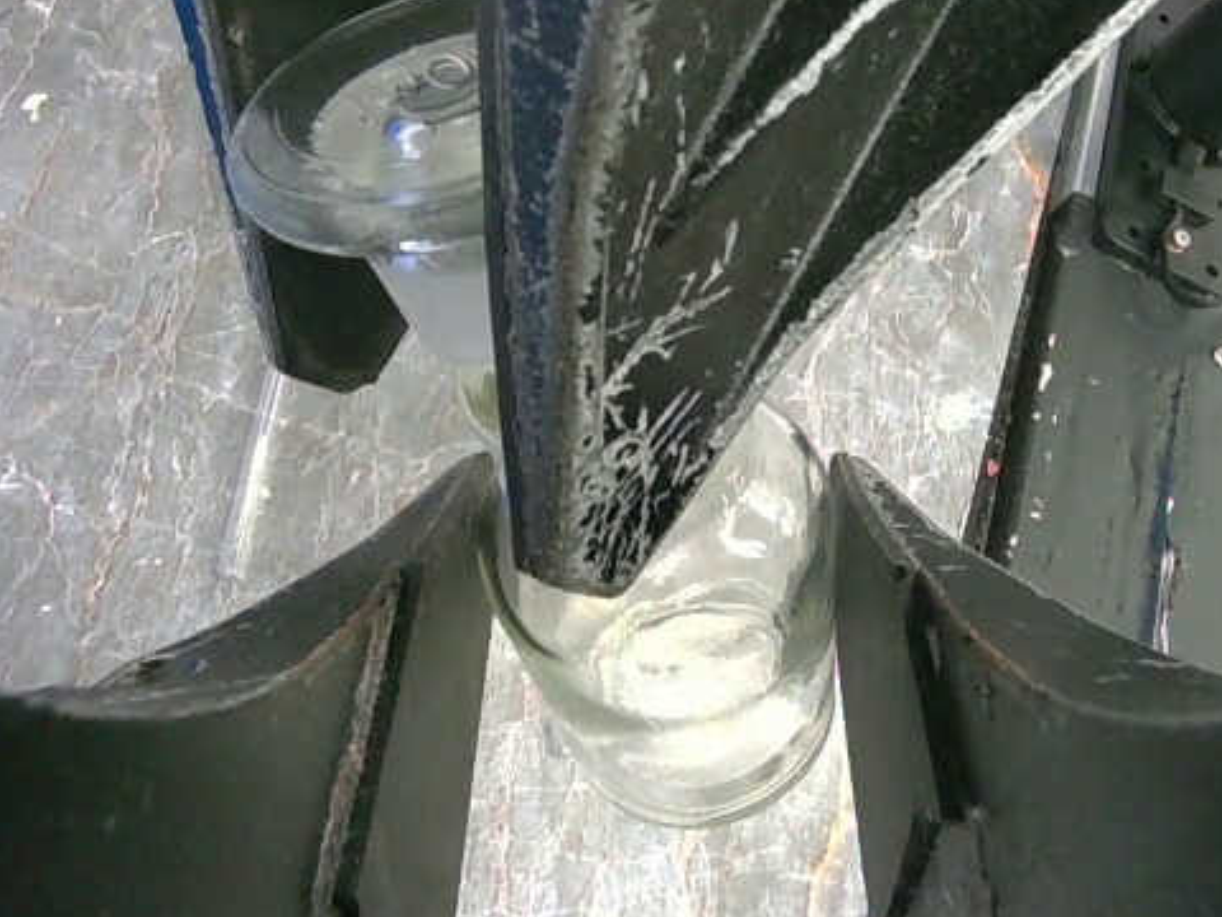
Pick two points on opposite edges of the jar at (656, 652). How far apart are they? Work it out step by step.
True size ~ 4.1 cm
Opposite edges: (545, 701), (832, 576)
Size in the image = sqrt((832 - 545)**2 + (701 - 576)**2) = 313 px
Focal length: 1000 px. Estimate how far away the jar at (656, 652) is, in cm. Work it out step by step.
Depth = focal length * true size / size in the image = 1000 * 4.1 / 313 = 13.1 cm
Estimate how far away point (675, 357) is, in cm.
8.1
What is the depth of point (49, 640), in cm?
26.8
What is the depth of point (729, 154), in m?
0.074
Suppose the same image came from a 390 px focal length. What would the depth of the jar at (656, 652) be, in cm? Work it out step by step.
Depth = focal length * true size / size in the image = 390 * 4.1 / 313 = 5.1 cm
